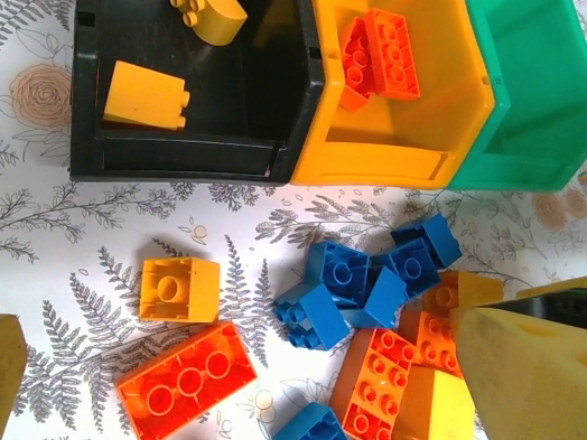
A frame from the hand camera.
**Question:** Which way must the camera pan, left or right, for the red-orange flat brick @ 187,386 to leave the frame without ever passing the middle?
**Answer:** right

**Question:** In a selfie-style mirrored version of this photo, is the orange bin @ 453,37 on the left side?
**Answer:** yes

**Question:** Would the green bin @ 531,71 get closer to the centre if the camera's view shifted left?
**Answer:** no

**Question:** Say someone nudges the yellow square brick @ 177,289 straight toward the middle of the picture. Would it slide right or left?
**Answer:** right

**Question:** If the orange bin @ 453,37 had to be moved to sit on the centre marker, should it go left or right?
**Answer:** left

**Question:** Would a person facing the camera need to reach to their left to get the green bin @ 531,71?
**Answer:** yes

